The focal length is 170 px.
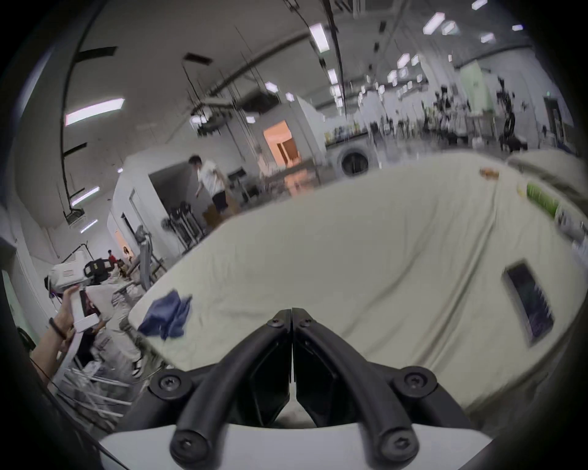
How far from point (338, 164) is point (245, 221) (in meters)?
1.549

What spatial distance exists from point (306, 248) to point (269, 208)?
0.748m

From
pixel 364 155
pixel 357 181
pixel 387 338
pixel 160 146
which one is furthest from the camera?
pixel 160 146

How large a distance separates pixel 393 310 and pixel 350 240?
25.4cm

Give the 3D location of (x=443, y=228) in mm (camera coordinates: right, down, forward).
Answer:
(370, -18, 328)

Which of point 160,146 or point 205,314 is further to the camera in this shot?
point 160,146

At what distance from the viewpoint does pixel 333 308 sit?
0.312 metres

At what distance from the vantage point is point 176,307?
0.451 meters

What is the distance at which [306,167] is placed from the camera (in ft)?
7.298

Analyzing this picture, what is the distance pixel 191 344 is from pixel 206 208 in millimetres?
6433

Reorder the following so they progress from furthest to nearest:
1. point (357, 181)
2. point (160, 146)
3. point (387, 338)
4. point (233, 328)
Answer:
point (160, 146)
point (357, 181)
point (233, 328)
point (387, 338)

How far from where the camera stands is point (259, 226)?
0.944 metres

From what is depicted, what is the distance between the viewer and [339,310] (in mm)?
302

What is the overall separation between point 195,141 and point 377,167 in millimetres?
6048

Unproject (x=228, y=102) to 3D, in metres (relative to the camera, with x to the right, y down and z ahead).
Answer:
(-2.134, -4.315, 4.285)

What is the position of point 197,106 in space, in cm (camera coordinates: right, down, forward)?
(-303.5, -408.1, 392.8)

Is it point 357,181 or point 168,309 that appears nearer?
point 168,309

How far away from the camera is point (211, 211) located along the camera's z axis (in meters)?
5.663

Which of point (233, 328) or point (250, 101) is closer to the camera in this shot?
point (233, 328)

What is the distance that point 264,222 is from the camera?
976 millimetres

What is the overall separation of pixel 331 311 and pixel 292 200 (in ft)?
2.995

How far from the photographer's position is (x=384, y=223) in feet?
1.530

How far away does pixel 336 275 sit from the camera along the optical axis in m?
0.383
